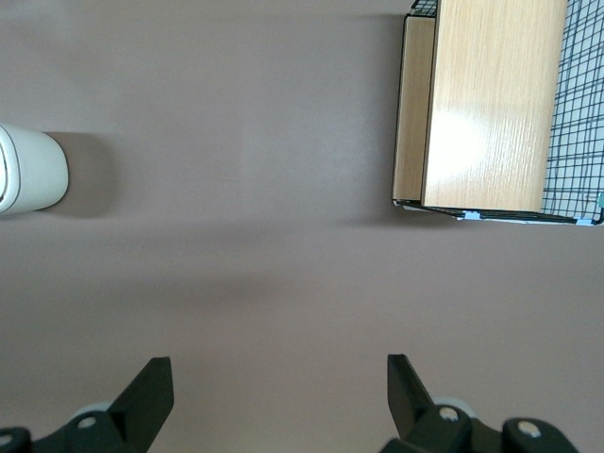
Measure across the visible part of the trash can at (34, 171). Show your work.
True size ~ 11.5 cm
Edges: (34, 131), (34, 209)
Apparent size = 209 - 131 = 78 px
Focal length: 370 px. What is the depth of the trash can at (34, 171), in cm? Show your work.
Depth = focal length * true size / apparent size = 370 * 11.5 / 78 = 54.6 cm
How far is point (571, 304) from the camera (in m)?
0.65
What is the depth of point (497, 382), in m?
0.66
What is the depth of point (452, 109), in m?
0.45
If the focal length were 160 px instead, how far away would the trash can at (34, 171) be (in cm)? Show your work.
Depth = focal length * true size / apparent size = 160 * 11.5 / 78 = 23.6 cm
